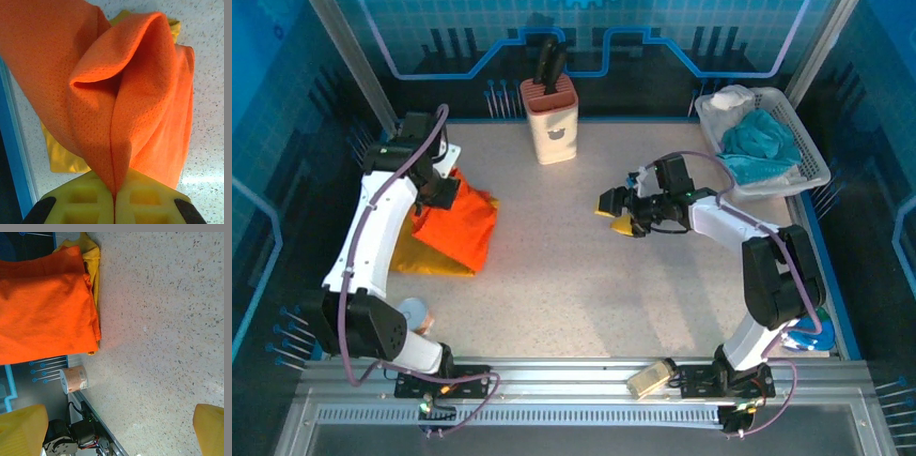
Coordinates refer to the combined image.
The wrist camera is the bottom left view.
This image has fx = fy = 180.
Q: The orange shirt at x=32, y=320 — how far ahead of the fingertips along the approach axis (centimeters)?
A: 25.7
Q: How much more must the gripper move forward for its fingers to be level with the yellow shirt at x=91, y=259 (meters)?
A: 0.309
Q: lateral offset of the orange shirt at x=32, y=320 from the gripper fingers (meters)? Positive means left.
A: 0.161
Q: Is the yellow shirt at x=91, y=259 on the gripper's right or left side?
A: left
